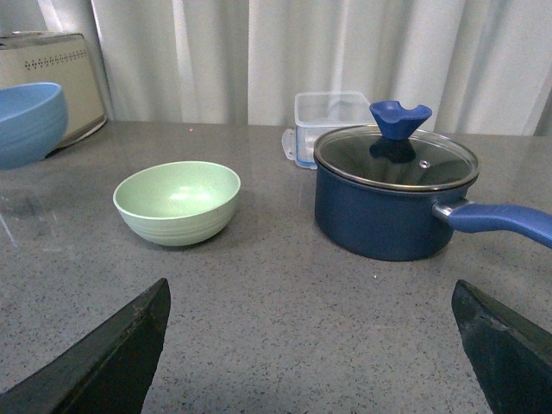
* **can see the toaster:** Yes.
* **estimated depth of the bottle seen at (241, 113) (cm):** Not in frame.
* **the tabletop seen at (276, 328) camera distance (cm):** 26.9
